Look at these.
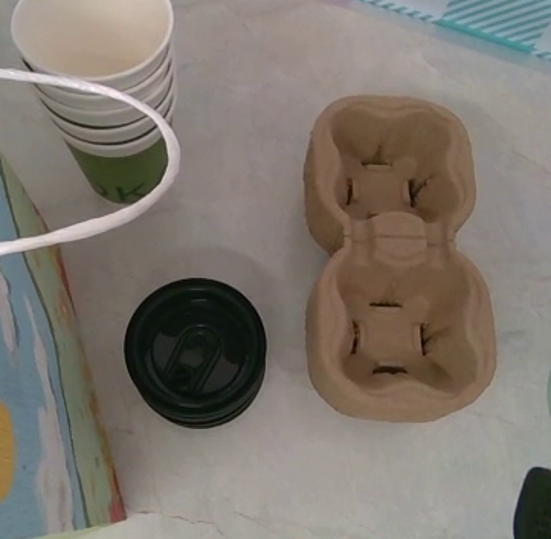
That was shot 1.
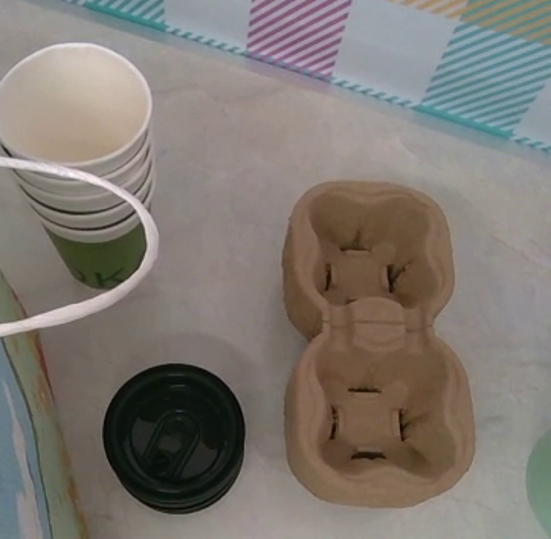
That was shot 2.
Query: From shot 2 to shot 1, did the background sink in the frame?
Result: no
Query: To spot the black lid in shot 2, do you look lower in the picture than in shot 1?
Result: yes
